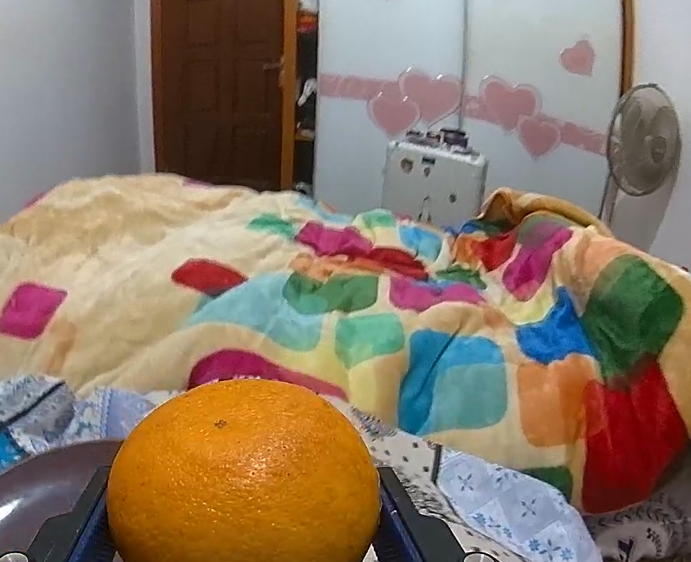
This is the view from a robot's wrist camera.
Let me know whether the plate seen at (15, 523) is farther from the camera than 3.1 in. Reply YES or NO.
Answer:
YES.
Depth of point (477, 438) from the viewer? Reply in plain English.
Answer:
The camera sees point (477, 438) at a depth of 0.401 m.
